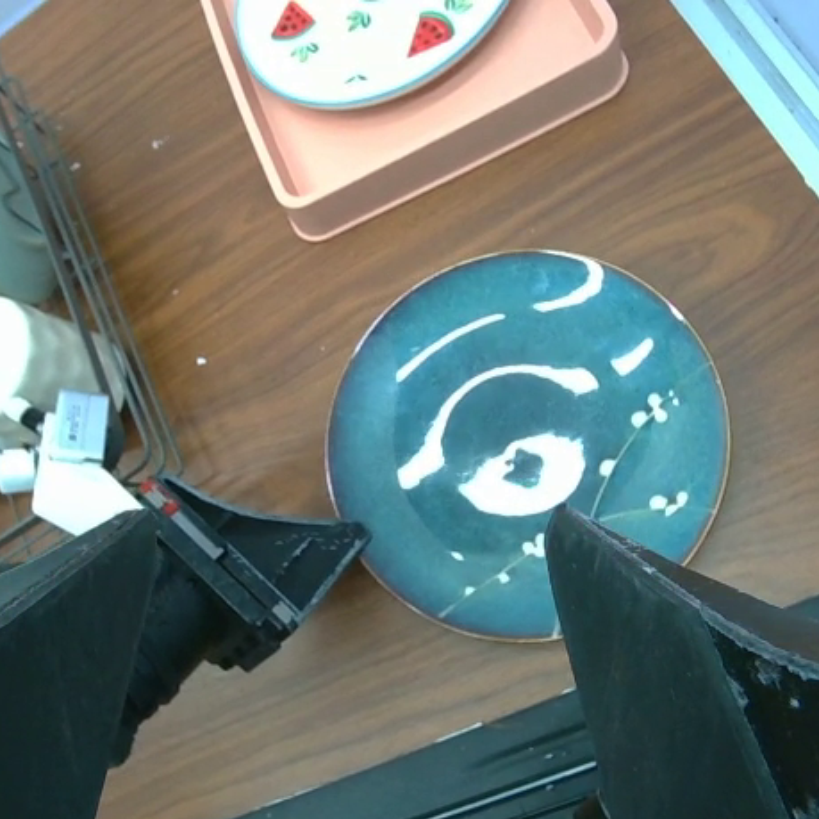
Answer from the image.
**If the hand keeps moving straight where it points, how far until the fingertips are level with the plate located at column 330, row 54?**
about 16.6 inches

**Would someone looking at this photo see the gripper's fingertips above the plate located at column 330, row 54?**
no

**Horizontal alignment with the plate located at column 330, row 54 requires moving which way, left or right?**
left

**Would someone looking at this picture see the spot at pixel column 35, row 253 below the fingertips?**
no

